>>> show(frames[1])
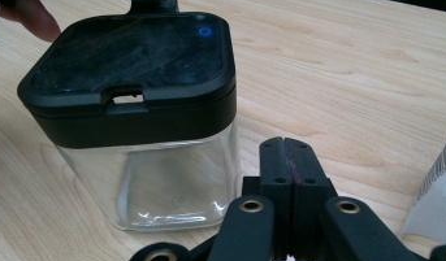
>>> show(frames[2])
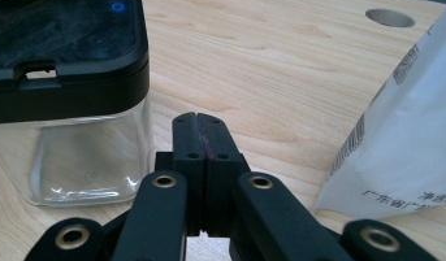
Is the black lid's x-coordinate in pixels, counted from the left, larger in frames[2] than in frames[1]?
no

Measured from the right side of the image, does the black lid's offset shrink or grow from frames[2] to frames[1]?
shrink

